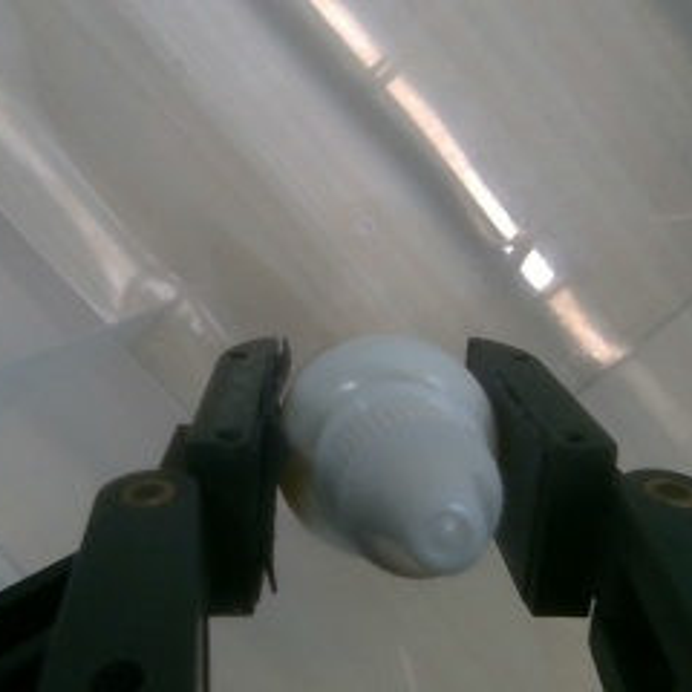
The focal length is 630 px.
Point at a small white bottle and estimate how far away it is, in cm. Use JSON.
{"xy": [396, 462], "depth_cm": 7.2}
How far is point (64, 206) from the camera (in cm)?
16.6
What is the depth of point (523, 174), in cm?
16.5
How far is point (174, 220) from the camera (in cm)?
16.7
